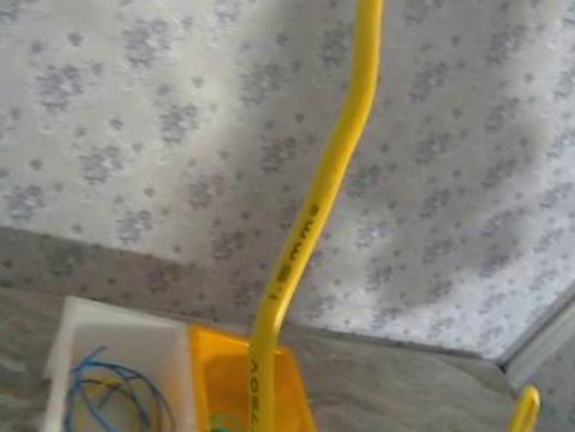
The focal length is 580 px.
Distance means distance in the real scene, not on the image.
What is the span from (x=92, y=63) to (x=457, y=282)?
0.595m

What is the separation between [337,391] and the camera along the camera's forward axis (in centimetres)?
72.6

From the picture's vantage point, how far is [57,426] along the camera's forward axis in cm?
41.3

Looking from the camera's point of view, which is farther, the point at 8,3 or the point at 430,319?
the point at 430,319

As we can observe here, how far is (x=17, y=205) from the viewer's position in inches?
22.31

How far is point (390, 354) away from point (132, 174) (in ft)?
1.556

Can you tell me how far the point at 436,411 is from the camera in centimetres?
79.2

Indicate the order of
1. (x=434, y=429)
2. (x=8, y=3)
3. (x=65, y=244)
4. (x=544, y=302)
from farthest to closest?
(x=544, y=302), (x=434, y=429), (x=65, y=244), (x=8, y=3)

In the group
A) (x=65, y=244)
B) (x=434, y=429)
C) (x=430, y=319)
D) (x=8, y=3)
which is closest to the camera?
(x=8, y=3)

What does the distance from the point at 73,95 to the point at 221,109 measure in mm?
141

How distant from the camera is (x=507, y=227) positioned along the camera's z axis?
2.707 ft

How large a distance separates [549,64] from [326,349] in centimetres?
43.3

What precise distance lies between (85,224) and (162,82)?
0.581ft

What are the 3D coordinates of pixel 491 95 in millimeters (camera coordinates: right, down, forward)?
(225, -132, 676)

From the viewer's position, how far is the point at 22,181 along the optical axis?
55.4cm

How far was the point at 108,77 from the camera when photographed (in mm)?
523

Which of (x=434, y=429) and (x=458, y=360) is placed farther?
(x=458, y=360)

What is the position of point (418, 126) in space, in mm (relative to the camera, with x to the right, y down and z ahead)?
(145, -98, 671)

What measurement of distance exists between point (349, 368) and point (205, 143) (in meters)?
0.369

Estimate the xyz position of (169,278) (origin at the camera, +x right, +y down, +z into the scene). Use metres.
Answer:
(-0.142, 0.075, 0.687)

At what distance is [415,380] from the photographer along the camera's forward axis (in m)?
0.828

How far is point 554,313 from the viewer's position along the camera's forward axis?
97.8cm

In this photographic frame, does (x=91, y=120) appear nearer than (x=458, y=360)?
Yes
